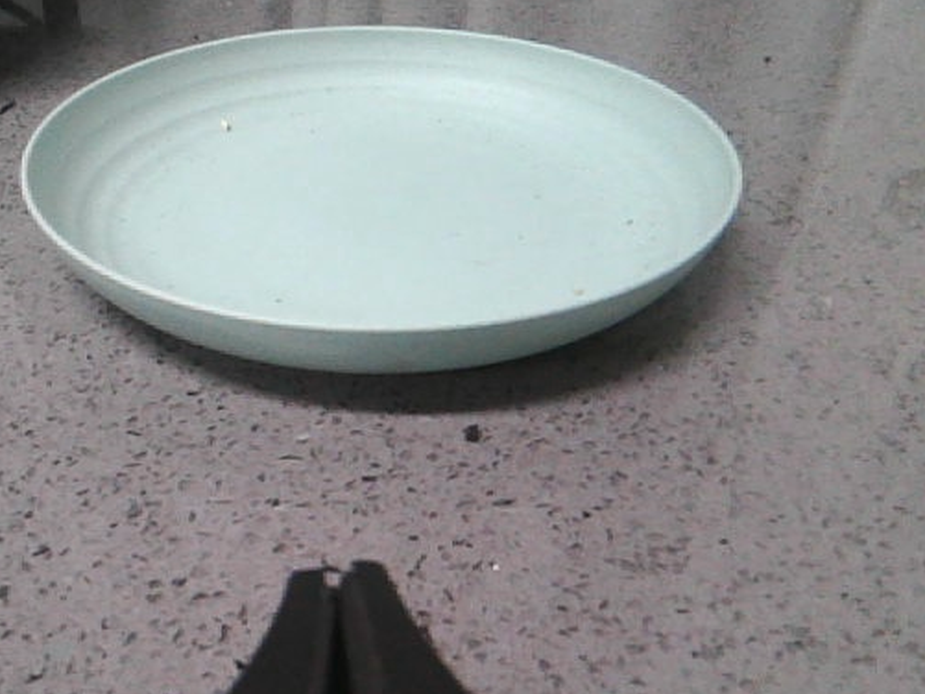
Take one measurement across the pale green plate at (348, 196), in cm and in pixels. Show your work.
Actual span ≈ 18.1 cm
Edges: (26, 200), (737, 200)
Span in the image = 737 - 26 = 711 px
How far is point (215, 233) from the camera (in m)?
0.267
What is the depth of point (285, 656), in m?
0.090
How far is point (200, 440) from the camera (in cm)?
20.1
